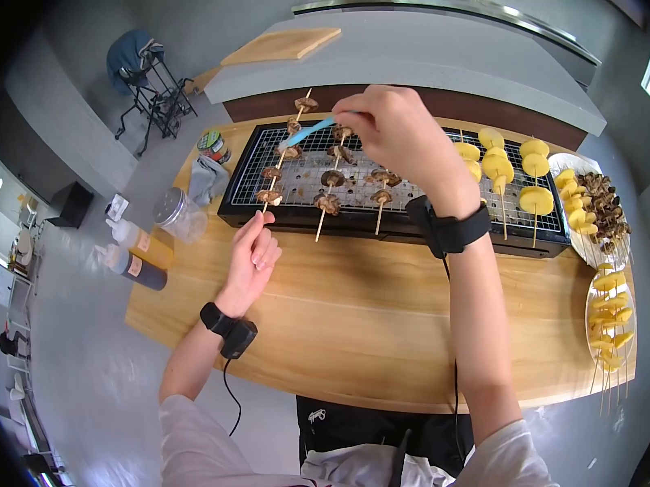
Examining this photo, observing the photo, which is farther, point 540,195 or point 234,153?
point 234,153

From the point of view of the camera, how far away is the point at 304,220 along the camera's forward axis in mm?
399

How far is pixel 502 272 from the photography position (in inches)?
13.01

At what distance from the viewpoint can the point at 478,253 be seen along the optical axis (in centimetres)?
19.7

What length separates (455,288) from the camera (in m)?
0.227

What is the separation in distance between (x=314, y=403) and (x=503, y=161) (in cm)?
60.0

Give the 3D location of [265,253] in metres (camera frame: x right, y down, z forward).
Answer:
(-0.086, 0.015, 0.354)

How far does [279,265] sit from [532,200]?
16.71 inches

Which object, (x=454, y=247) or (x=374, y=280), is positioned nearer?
(x=454, y=247)

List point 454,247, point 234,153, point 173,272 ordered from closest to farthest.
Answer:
point 454,247 < point 173,272 < point 234,153

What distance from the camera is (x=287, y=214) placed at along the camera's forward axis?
1.317 ft

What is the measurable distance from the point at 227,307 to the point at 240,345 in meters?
0.061

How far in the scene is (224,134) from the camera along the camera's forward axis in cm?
60.7

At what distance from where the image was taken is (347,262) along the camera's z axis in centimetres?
39.2

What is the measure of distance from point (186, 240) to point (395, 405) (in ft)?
1.647

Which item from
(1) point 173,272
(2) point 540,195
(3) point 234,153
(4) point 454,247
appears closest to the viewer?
(4) point 454,247

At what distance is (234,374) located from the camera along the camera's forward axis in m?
0.355

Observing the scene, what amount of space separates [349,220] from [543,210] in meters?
0.302

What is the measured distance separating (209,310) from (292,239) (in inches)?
7.32

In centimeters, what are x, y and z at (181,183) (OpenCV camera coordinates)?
(-36.6, -15.5, 54.5)

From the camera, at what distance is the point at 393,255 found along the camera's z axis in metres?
0.378

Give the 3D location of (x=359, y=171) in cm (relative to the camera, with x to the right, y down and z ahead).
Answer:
(6.3, -13.4, 44.7)
